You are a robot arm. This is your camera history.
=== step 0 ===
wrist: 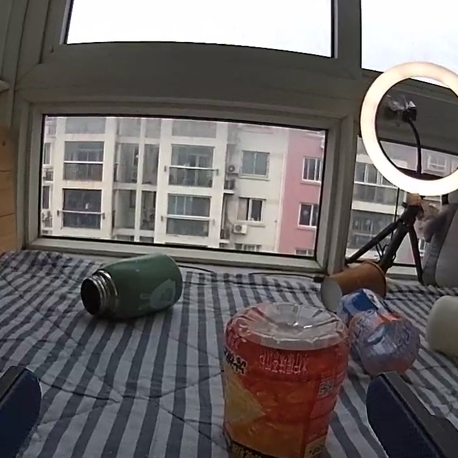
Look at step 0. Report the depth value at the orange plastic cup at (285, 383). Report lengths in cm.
22.7 centimeters
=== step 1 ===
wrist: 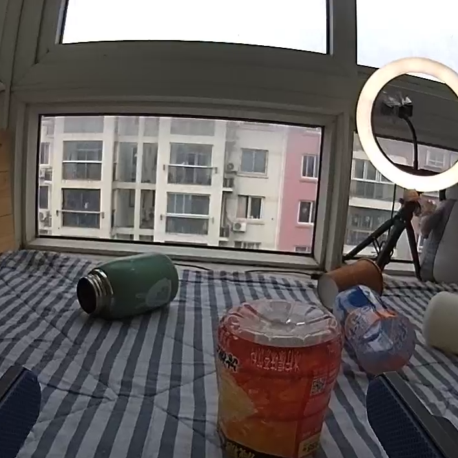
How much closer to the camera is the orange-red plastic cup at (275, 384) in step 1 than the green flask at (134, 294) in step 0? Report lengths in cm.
25.2 centimeters
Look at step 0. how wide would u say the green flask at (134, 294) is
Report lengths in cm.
7.6 centimeters
